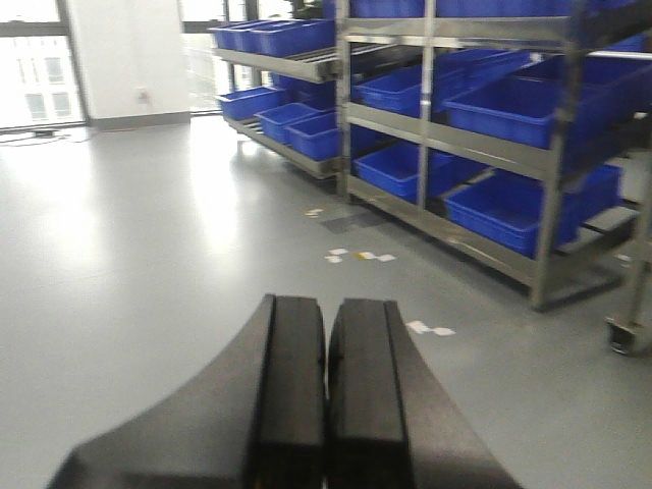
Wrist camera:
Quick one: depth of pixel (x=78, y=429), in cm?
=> 128.0 cm from the camera.
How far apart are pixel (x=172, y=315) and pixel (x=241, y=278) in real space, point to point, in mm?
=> ~335 mm
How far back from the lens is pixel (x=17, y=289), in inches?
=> Depth: 76.0 in.
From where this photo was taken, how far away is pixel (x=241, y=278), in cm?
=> The camera is 200.8 cm from pixel (x=241, y=278).
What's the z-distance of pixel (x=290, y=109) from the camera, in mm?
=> That's 3520 mm.
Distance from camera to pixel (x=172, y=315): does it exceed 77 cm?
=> Yes.
